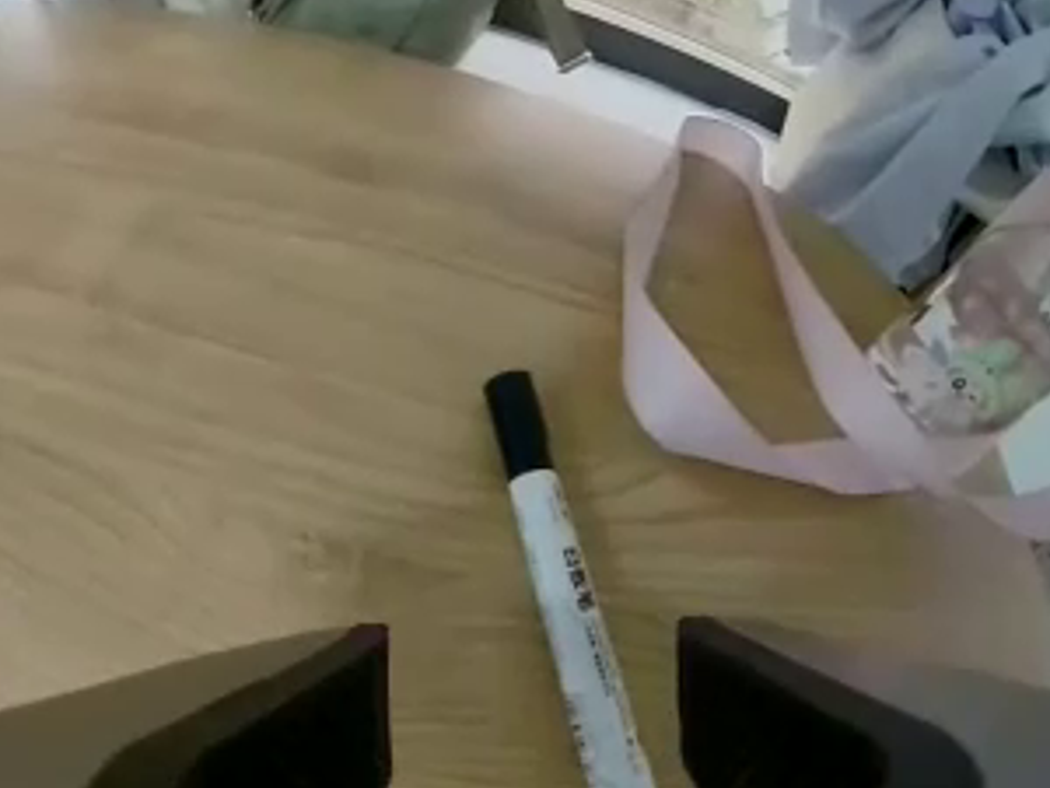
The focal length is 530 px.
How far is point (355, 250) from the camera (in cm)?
21.6
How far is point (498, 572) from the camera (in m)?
0.154
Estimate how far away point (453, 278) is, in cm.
22.2
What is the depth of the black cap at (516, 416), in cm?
18.4
